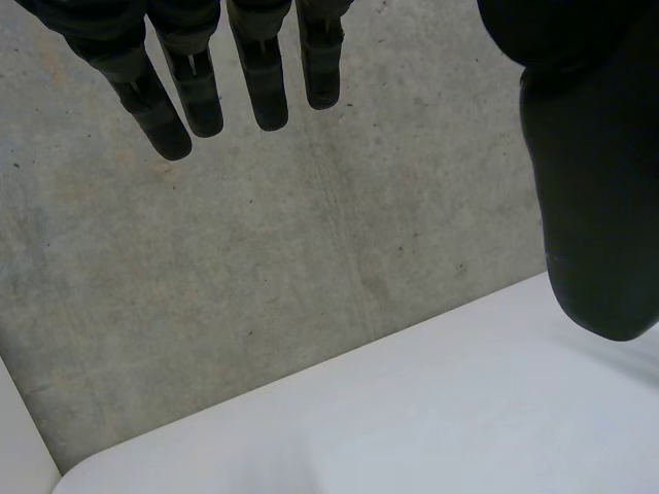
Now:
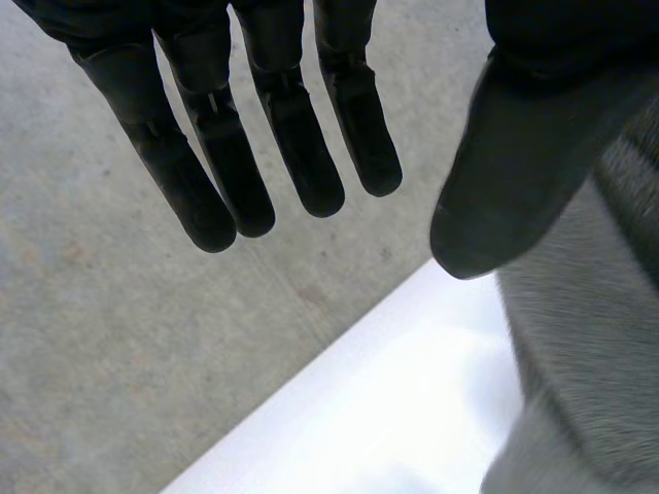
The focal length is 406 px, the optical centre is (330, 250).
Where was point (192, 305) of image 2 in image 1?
[258, 257]
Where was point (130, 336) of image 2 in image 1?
[191, 268]
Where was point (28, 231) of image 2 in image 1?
[128, 134]
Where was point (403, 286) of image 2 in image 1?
[467, 308]
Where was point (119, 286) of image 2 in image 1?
[196, 217]
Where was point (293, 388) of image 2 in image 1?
[329, 372]
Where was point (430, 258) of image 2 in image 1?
[504, 289]
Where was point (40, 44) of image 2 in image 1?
out of view
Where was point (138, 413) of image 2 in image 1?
[177, 343]
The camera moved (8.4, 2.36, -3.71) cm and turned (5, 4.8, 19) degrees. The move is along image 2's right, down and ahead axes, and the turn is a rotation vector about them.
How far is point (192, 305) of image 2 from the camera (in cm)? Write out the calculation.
In image 1: (258, 257)
Lens distortion: small
With the camera's turn undone = (258, 257) rotated by (-5, -4.8, -19) degrees = (235, 322)
Parallax in x = 235 - 192 = 43 px
Pixels from centre = 235 - 330 = -95 px
Depth = (focal length × move right - pixels from centre × move ahead) / parallax = (406 × 8.4 - (-95) × (-3.71)) / 43 = (3410.4 - 352.45) / 43 = 3057.95 / 43 = 71.1 cm
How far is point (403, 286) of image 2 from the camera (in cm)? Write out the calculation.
In image 1: (467, 308)
Lens distortion: small
With the camera's turn undone = (467, 308) rotated by (-5, -4.8, -19) degrees = (449, 300)
Parallax in x = 449 - 403 = 46 px
Pixels from centre = 449 - 330 = 119 px
Depth = (focal length × move right - pixels from centre × move ahead) / parallax = (406 × 8.4 - 119 × (-3.71)) / 46 = (3410.4 - (-441.49)) / 46 = 3851.89 / 46 = 83.7 cm
